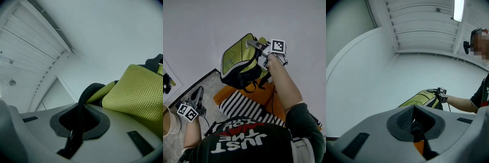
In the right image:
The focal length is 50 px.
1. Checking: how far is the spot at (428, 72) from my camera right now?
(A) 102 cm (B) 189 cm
(A)
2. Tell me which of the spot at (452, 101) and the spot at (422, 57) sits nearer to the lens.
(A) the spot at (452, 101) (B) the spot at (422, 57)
(A)
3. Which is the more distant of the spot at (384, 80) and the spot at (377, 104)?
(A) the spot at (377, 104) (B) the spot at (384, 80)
(B)
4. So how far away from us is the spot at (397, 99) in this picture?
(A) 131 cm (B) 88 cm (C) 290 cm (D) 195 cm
(B)
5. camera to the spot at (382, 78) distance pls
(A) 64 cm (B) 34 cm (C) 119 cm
(C)
